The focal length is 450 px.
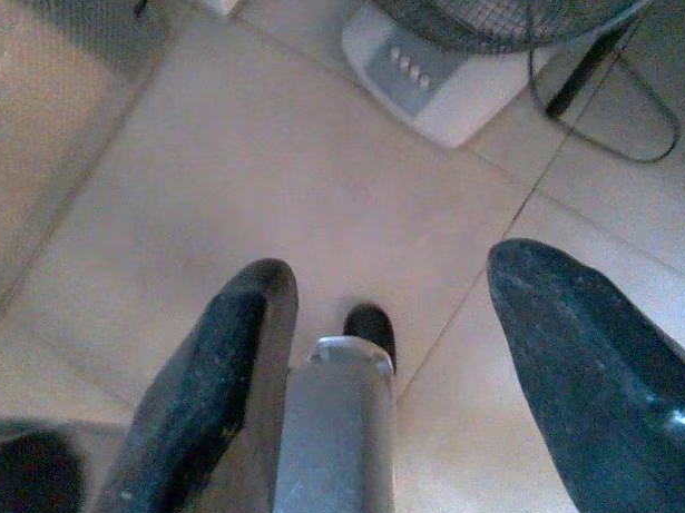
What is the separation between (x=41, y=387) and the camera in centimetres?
68.2

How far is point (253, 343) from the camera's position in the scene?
6.5 cm

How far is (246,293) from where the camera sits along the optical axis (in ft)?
0.241

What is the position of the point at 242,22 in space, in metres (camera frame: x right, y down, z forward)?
(-0.152, -0.355, 0.662)

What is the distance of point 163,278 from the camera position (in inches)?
25.95

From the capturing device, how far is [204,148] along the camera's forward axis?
660mm

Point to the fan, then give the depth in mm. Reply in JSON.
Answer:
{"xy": [510, 18], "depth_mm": 402}

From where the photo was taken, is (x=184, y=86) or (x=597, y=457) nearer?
(x=597, y=457)

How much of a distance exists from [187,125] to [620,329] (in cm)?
69.7

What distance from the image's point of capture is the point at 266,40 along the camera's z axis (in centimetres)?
65.2

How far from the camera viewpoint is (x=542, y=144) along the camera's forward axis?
59.1cm

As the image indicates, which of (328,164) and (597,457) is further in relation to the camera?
(328,164)

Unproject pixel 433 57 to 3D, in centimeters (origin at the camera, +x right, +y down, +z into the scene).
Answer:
(11.4, -24.9, 54.6)

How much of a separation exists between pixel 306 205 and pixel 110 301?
33.4cm

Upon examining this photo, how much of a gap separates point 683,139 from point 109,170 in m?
0.805

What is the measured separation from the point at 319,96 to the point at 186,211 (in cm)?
25.9

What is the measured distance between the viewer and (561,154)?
0.588 metres
